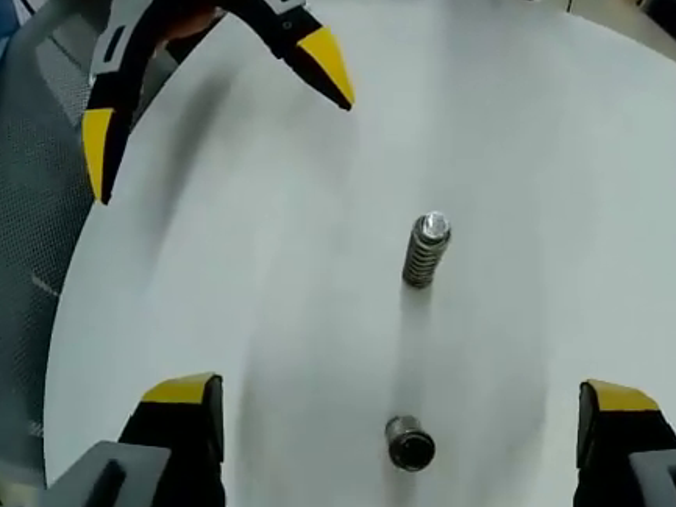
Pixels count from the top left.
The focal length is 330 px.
Operator: Does the spot at pixel (311, 317) fall at a range of less than 26 cm from the camera?
Robot: yes
Operator: Tell me the distance from the viewpoint to the spot at pixel (270, 145). Answer in centimetres.
Robot: approx. 21.6 cm
Operator: Guess how far the spot at pixel (328, 473) is from the lens. Answer in centimetres.
Robot: approx. 13.4 cm
Operator: Work out how far the spot at pixel (313, 164) is from the camera's viewpoint. Answer in centimetres.
Robot: approx. 20.6 cm
